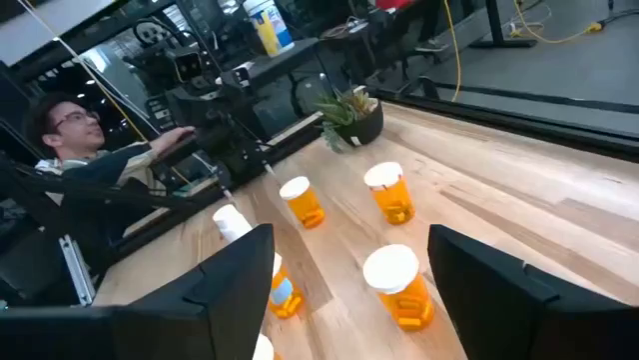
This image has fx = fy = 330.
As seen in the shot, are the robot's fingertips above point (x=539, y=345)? yes
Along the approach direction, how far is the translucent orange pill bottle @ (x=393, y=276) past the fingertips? 116 mm
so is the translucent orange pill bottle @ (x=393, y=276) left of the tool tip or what no
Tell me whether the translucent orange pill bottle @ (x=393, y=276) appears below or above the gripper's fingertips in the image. below
